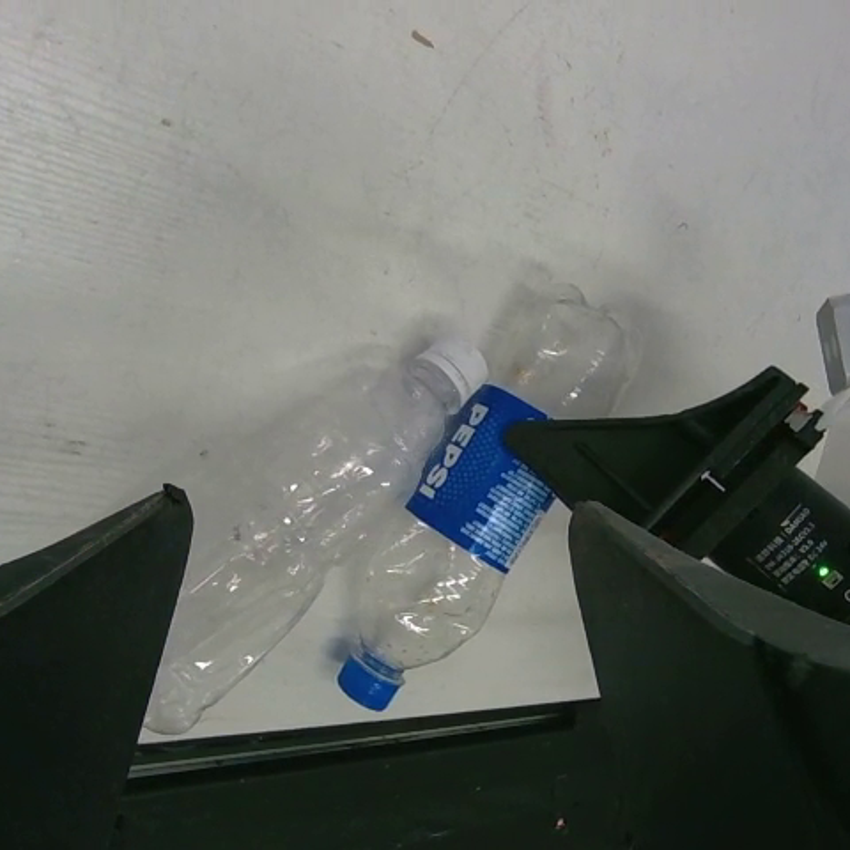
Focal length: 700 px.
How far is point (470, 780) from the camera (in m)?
0.456
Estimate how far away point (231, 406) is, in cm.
30.5
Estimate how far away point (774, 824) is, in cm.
7.1
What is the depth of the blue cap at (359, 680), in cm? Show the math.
Real span ~ 2.9 cm
Opposite edges: (340, 670), (391, 698)
Apparent span = sqrt((391 - 340)**2 + (698 - 670)**2) = 58 px
Distance = focal length * real span / apparent span = 700 * 2.9 / 58 = 35.0 cm
